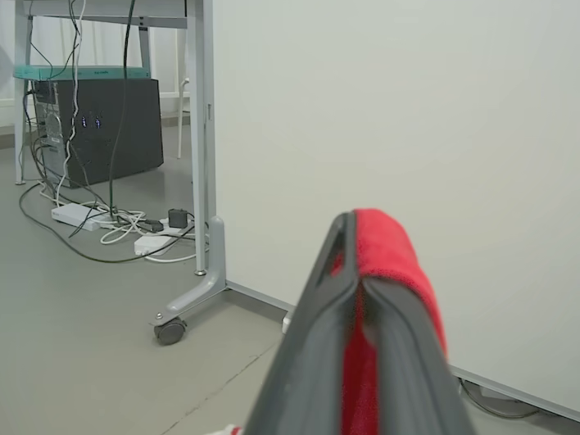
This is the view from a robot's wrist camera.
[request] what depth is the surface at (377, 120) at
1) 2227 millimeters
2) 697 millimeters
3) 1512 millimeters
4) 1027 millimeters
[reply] 2
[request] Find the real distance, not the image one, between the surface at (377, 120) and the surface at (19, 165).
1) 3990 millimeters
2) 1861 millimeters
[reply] 2
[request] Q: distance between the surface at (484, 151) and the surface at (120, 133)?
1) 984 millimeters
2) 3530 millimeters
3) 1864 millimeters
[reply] 3
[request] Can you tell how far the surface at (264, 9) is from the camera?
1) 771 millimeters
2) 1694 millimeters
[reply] 1
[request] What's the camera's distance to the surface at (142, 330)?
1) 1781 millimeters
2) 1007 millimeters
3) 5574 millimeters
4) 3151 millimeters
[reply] 2
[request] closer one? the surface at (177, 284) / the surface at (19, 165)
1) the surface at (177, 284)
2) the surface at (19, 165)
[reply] 1
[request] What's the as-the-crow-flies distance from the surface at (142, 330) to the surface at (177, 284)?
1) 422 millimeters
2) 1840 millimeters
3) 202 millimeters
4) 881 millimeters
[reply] 3
